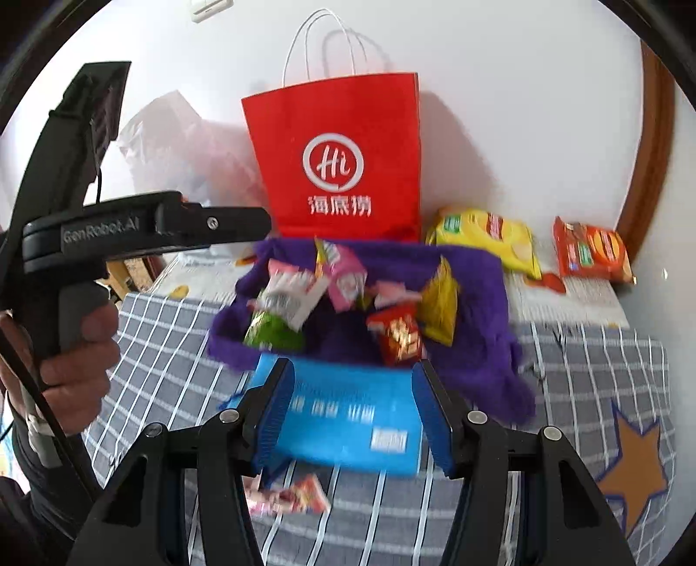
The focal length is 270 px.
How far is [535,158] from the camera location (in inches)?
13.02

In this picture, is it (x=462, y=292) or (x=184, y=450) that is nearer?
(x=184, y=450)

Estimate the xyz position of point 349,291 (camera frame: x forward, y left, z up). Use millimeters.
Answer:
(291, 5, 6)

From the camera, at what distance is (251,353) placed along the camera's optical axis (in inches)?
10.62

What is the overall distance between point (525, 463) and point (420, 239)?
1.190 ft

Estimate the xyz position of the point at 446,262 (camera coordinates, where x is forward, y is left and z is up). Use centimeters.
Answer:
(29.0, -10.5, 3.8)

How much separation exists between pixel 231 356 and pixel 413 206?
0.967ft

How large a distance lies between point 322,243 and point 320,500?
0.278 meters

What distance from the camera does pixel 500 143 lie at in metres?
0.334

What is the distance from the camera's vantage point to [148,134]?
0.788ft

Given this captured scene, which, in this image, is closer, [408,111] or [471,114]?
[408,111]

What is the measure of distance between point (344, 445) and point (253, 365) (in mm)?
147

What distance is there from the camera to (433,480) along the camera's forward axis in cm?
19.2

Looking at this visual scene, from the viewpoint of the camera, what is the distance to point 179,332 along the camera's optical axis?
13.36 inches

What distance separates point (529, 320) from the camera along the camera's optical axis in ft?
0.959

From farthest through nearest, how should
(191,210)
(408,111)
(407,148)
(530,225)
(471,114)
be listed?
(530,225) → (471,114) → (407,148) → (408,111) → (191,210)

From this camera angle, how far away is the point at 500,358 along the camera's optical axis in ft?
0.760
